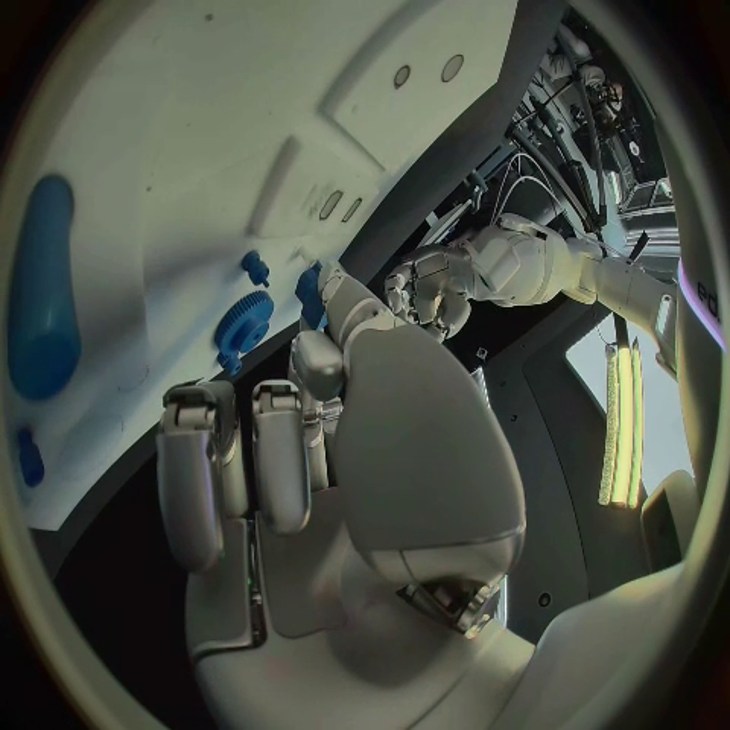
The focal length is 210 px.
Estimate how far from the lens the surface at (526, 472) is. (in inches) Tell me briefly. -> It's 49.5 in away.
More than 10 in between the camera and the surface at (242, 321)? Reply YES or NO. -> NO.
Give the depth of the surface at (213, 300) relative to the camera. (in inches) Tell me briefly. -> The camera is 4.5 in from the surface at (213, 300).
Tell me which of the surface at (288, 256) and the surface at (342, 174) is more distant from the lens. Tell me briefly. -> It's the surface at (288, 256).
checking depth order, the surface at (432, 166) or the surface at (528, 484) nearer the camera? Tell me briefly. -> That would be the surface at (432, 166).
